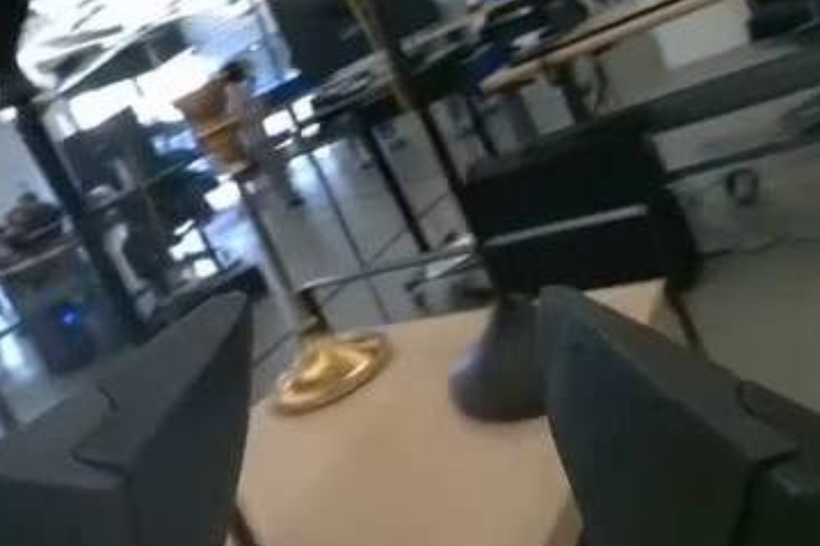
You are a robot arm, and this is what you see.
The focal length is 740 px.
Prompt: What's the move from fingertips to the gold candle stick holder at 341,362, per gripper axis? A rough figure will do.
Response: Left by 6 millimeters, down by 151 millimeters and forward by 216 millimeters.

